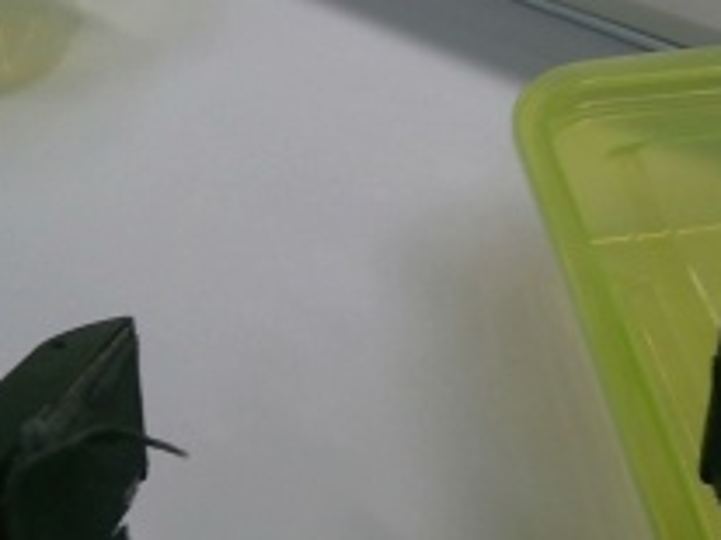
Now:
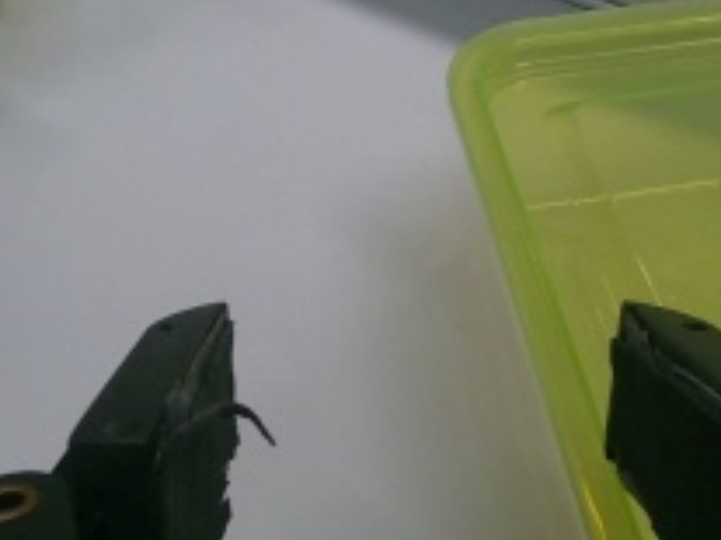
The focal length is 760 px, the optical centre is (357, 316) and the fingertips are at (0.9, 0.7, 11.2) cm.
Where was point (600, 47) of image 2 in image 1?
[662, 88]
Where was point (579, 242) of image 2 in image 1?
[642, 276]
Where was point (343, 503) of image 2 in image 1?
[376, 526]
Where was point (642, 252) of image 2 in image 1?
[704, 287]
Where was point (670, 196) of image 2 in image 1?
out of view
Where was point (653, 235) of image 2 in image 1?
[710, 271]
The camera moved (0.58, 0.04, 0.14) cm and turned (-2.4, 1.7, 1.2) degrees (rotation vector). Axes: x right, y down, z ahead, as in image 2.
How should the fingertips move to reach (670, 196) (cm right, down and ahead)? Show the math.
Same point in image 1: out of view, so can't triangulate
Depth ≈ 20.1 cm
Right of the camera = (x - centre x) × depth / focal length = (670 - 357) × 20.1 / 760 = 8.3 cm
Down from the camera = (y - centre y) × depth / focal length = (196 - 316) × 20.1 / 760 = -3.2 cm
Offset = (right, down, depth) - fingertips = (8.3, -3.2, 20.1) - (0.9, 0.7, 11.2) = (7.4, -3.9, 8.9) cm
Between the fingers? no
